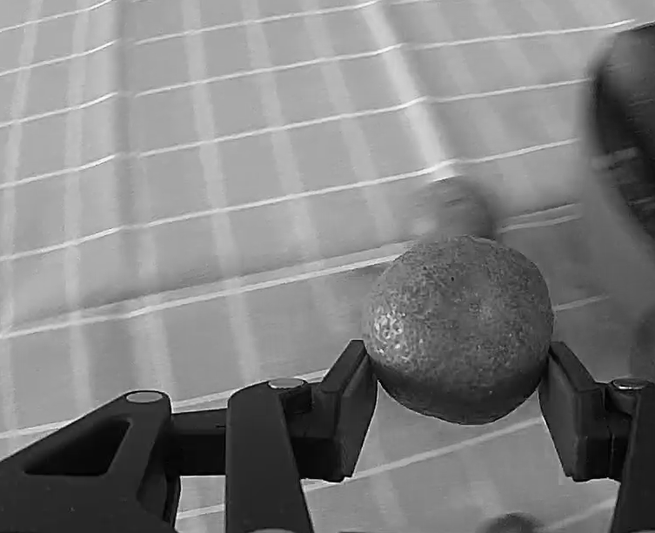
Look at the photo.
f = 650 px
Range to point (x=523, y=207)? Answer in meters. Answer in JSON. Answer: {"estimate_m": 0.322}
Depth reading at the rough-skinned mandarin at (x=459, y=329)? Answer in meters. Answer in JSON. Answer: {"estimate_m": 0.127}
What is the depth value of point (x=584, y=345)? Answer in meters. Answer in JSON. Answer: {"estimate_m": 0.283}
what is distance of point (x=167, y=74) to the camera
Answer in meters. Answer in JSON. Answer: {"estimate_m": 0.367}
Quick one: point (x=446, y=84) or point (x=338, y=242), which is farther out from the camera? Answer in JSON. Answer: {"estimate": "point (x=446, y=84)"}
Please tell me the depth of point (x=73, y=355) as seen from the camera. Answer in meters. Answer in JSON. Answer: {"estimate_m": 0.281}
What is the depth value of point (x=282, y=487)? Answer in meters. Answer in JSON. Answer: {"estimate_m": 0.076}
